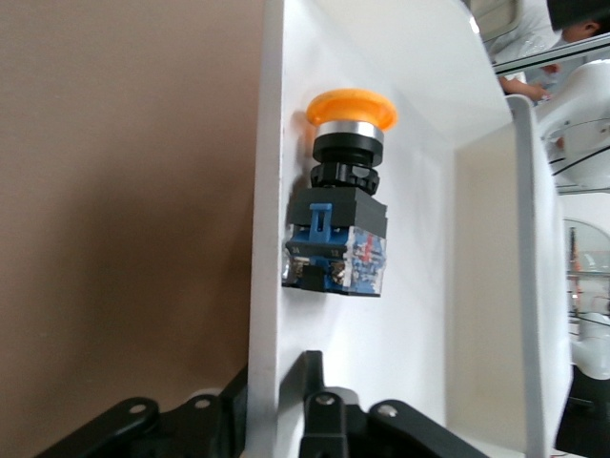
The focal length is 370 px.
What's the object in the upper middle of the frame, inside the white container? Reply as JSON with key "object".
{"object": "push-button switch"}
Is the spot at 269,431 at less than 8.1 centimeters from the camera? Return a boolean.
false
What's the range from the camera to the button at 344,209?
The button at 344,209 sits about 15.0 centimeters away.
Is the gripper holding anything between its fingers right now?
No, nothing is gripped.
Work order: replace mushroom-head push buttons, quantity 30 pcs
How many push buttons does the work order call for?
The work order calls for 30 pcs.
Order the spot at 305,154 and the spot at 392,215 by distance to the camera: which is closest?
The spot at 305,154 is nearer.
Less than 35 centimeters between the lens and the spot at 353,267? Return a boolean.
true
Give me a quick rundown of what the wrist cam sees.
A push-button switch with an orange mushroom head and a black and blue body sits in a white open container. Black gripper fingers come in from the bottom edge, with a plain brown surface on the left. White equipment and part of a person show in the background on the right.
